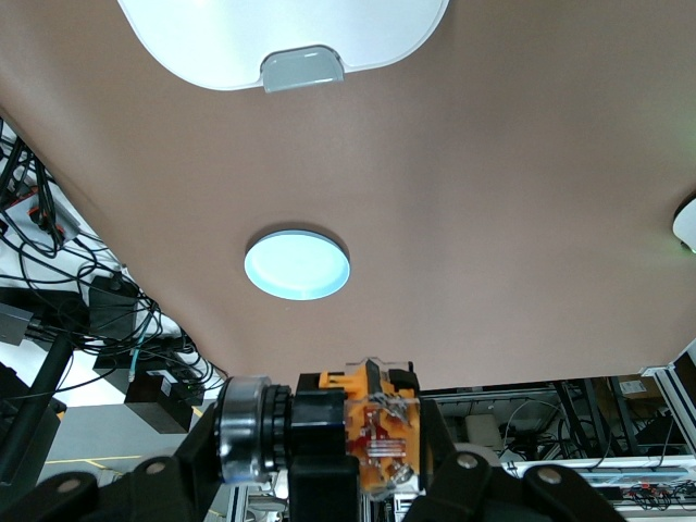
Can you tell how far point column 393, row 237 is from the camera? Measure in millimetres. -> 710mm
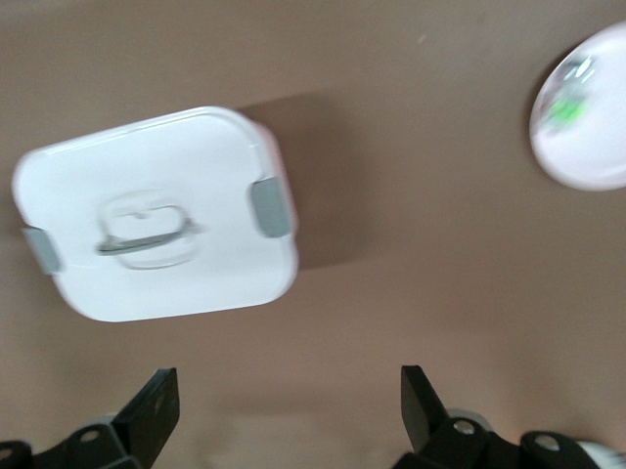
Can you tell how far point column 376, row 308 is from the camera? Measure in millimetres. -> 615mm
